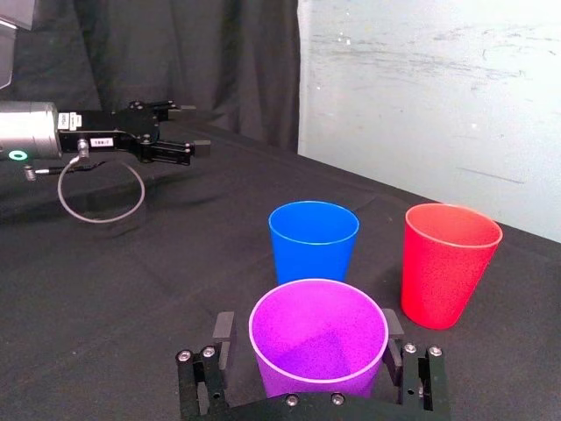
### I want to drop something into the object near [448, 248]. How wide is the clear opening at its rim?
62 millimetres.

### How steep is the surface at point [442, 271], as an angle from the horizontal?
80°.

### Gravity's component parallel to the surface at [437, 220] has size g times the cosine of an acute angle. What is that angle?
5°.

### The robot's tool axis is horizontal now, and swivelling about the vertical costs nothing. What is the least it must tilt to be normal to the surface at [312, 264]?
8°.

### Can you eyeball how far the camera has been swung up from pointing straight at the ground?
63°.

